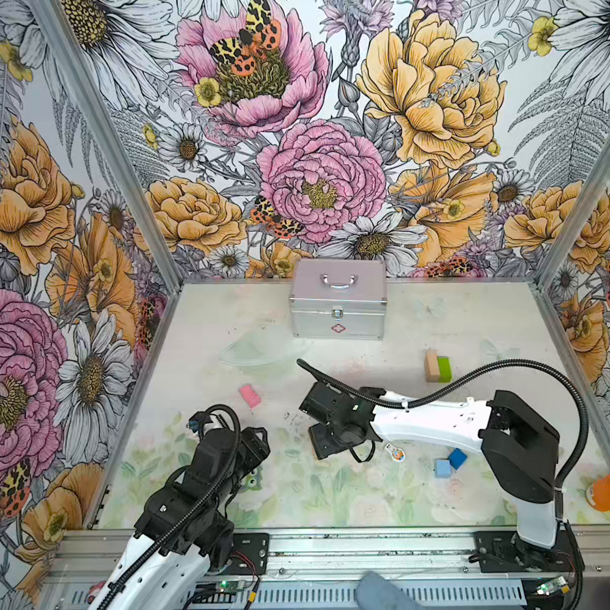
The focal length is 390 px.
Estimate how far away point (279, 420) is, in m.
0.94
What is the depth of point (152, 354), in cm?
112.2
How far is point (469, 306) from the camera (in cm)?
118.9
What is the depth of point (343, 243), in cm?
117.0
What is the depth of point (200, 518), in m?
0.55
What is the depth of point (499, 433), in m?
0.48
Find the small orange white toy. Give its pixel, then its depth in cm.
(397, 454), 86.7 cm
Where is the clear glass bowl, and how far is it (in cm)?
(266, 356), 106.7 cm
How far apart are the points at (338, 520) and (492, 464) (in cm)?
44.1
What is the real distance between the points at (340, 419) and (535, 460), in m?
0.31
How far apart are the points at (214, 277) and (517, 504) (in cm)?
106.0
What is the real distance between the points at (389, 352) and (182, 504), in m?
0.65
